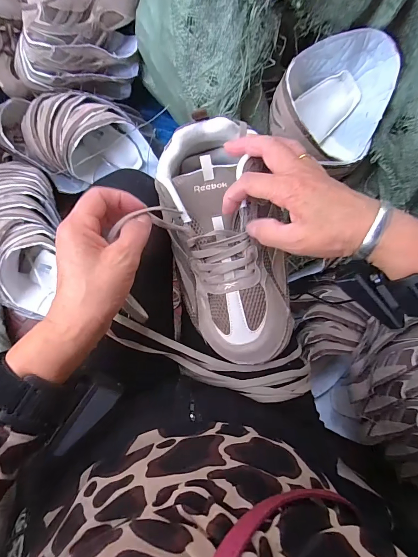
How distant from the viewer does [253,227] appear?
11.42 inches

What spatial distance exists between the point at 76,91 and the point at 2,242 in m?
0.353

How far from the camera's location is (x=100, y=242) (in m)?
0.257

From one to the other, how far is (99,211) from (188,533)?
228mm

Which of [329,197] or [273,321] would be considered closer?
[329,197]

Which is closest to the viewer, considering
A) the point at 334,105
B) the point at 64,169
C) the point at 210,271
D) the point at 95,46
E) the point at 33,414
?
the point at 33,414

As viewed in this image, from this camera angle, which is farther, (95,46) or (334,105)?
(95,46)

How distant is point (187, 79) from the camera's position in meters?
0.510

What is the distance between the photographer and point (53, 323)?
0.775ft

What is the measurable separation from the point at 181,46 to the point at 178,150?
0.262 meters

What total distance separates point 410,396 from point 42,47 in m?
0.946

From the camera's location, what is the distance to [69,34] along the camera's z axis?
0.614m

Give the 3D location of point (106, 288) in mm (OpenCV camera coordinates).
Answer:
(-77, 8, 241)

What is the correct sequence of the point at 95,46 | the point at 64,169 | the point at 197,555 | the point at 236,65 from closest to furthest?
1. the point at 197,555
2. the point at 236,65
3. the point at 95,46
4. the point at 64,169

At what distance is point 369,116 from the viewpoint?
558 mm

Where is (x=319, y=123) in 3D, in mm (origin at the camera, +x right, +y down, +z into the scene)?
(199, -279, 577)

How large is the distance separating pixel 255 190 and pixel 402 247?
0.120 meters

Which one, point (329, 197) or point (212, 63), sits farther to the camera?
point (212, 63)

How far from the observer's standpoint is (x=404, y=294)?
244 millimetres

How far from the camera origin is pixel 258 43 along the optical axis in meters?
0.475

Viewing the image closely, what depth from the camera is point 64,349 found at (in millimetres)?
232

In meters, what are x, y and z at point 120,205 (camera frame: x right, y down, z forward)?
(-0.078, -0.065, 0.284)

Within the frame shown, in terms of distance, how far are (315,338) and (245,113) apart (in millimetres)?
479
